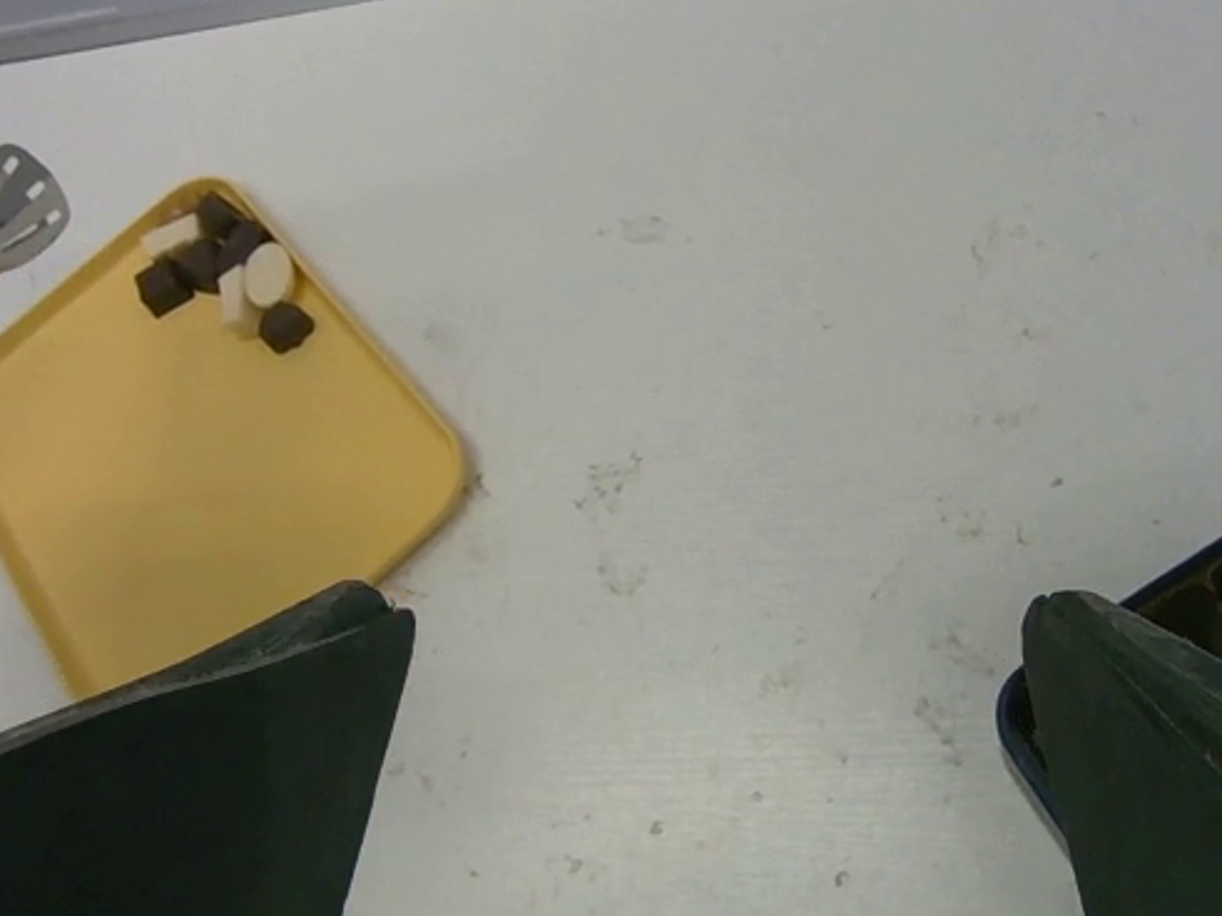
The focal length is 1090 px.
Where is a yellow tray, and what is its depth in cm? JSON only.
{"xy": [200, 471], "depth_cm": 56.9}
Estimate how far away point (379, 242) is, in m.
0.608
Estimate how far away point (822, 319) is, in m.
0.519
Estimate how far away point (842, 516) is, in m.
0.476
